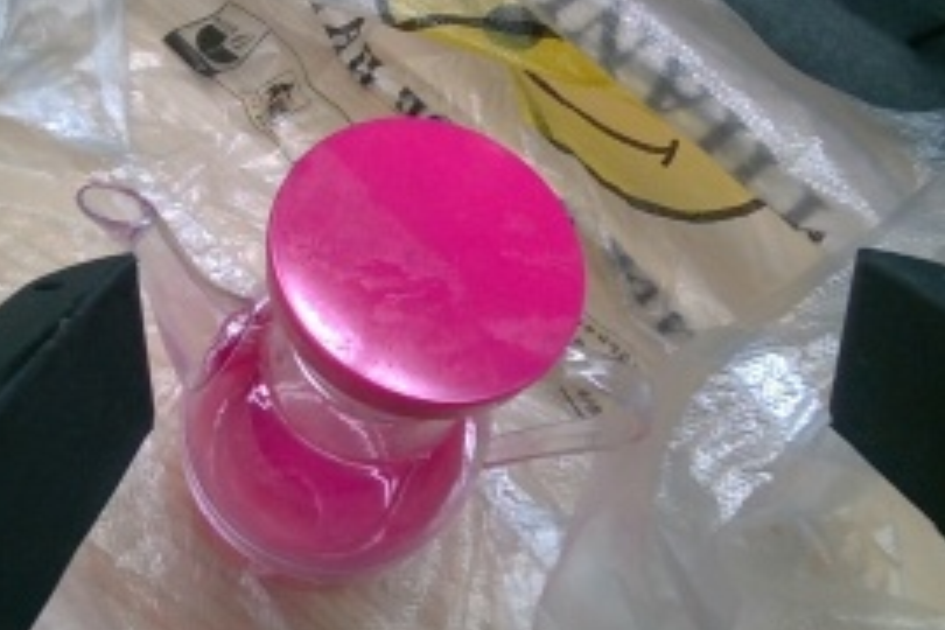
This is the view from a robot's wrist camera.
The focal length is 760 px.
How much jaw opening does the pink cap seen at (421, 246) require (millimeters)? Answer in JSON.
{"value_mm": 41}
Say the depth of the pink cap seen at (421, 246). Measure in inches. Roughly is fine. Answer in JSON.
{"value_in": 4}
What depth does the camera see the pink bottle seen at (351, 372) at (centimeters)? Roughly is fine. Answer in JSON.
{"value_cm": 9}
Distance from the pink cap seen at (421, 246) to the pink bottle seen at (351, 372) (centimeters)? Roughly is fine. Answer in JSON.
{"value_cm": 2}
